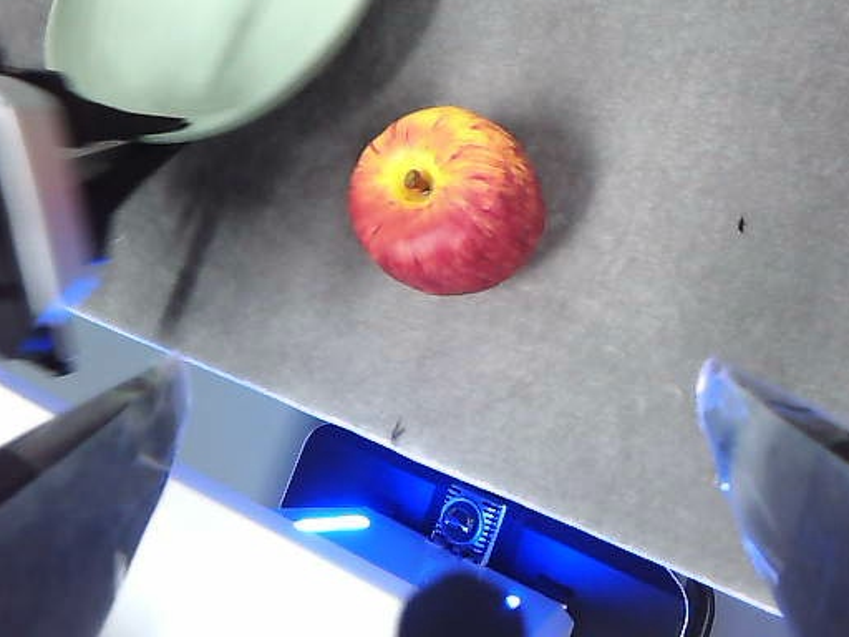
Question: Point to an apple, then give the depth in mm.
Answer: [446, 199], 260 millimetres

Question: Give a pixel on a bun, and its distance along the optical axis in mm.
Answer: No bun in view, so I can't say.

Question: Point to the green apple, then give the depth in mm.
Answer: This photo doesn't show any green apple.

